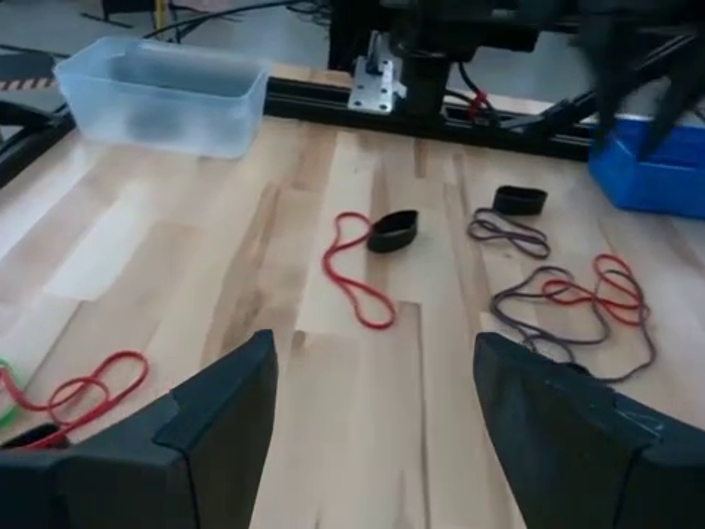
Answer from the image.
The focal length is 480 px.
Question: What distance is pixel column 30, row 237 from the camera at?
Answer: 0.352 metres

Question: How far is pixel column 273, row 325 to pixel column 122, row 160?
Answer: 0.253 metres

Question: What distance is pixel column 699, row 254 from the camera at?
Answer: 0.453 metres

